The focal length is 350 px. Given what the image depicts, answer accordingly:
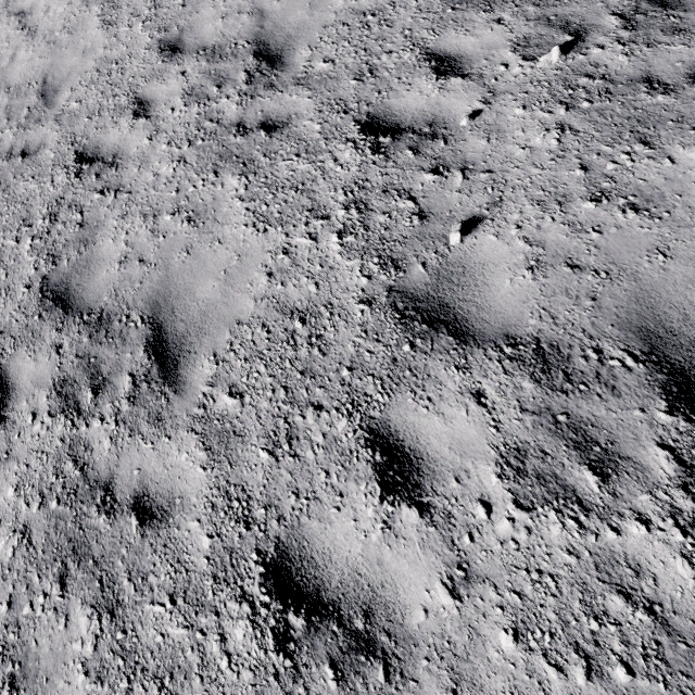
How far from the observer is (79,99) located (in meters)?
5.39

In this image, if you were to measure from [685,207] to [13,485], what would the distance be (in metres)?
6.01

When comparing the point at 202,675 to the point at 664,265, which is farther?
the point at 664,265

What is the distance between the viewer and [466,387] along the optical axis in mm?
2479

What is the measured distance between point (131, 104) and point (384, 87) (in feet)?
12.3

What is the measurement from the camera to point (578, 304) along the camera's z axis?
98.0 inches

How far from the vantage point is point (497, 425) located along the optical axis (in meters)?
2.34

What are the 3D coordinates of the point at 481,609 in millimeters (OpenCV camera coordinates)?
(781, 1527, 2023)

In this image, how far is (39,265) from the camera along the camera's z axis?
420 cm

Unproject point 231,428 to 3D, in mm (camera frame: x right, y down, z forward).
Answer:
(-940, 658, 2824)

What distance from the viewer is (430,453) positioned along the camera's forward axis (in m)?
2.38

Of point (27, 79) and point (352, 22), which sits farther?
point (27, 79)

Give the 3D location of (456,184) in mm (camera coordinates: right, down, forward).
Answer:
(980, -1467, 3119)

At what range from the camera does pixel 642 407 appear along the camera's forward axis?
2.17 m

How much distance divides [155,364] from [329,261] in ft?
6.17

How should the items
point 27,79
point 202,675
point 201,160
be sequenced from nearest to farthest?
point 202,675, point 201,160, point 27,79

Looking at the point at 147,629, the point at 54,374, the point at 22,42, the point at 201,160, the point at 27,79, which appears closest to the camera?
the point at 147,629

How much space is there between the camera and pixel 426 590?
2.12 meters

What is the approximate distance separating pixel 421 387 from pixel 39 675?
11.4 ft

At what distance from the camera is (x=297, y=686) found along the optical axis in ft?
6.93

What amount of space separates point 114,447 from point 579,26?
597 centimetres

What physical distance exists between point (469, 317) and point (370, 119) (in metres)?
2.50

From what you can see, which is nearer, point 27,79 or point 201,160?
point 201,160
